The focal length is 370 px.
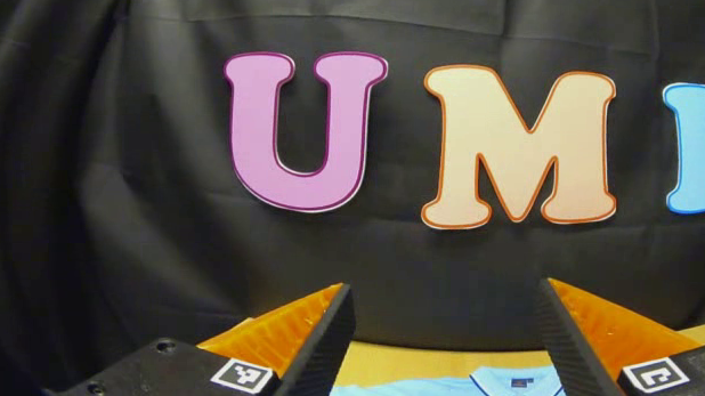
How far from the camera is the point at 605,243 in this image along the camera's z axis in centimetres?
52.4

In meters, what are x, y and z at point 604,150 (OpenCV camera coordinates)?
(0.414, -0.077, 0.497)

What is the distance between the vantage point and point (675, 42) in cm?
41.7

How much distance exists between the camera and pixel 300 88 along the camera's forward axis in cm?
61.4

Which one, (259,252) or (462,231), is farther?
(259,252)

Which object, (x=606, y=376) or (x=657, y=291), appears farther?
(x=657, y=291)

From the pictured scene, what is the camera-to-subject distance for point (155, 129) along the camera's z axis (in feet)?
2.334

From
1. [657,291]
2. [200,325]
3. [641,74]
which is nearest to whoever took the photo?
[641,74]

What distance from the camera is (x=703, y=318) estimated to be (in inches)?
19.28

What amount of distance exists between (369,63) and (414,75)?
81 millimetres

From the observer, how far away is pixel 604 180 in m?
0.506

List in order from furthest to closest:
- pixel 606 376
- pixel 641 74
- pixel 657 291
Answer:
pixel 657 291
pixel 641 74
pixel 606 376

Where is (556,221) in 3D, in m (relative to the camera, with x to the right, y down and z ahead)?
(0.332, 0.057, 0.540)

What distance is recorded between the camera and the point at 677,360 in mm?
56

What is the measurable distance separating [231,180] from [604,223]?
68.1cm

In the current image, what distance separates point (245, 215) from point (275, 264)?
117 mm

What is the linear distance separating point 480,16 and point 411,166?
0.333 metres

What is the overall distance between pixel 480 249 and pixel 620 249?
0.258 m

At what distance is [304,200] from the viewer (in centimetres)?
63.8

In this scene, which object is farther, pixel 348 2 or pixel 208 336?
pixel 208 336

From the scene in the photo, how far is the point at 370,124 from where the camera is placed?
593 mm

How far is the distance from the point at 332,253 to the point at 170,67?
0.554 metres

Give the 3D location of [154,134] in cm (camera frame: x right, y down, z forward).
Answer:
(-44.6, -12.9, 71.3)
